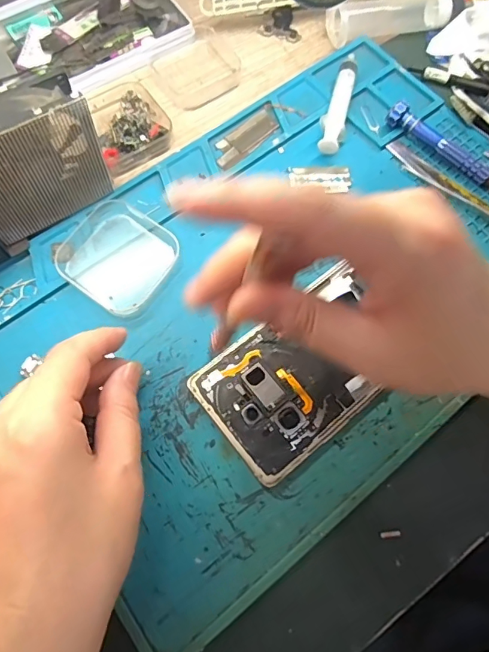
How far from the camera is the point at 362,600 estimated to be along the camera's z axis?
0.24 m

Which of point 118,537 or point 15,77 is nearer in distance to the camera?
point 118,537

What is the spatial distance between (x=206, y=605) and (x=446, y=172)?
31.5 centimetres

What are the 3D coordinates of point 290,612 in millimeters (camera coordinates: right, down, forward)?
(23, 143, 238)

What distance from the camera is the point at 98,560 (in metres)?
0.17

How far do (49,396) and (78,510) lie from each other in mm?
44

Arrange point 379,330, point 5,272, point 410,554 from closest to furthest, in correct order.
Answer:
point 379,330, point 410,554, point 5,272

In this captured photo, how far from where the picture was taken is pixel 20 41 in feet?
1.16

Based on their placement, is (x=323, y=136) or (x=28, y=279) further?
(x=323, y=136)

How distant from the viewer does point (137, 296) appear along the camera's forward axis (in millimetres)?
287

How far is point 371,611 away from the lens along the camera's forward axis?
0.24 meters

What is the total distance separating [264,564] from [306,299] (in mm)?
152

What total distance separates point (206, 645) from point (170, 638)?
0.058 feet

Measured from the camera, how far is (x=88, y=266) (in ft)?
0.94

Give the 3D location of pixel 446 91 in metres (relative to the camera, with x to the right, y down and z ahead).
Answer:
(0.156, -0.182, 0.352)

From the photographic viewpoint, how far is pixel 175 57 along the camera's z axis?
35.4cm

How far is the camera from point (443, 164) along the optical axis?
330 mm

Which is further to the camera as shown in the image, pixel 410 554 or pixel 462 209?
pixel 462 209

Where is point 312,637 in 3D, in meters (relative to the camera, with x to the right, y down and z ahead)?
(0.033, 0.154, 0.235)

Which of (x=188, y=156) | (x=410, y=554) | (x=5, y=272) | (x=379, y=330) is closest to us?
(x=379, y=330)

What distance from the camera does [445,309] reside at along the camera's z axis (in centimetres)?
16.0

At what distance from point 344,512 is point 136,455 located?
0.12 metres

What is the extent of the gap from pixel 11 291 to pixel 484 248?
316 mm
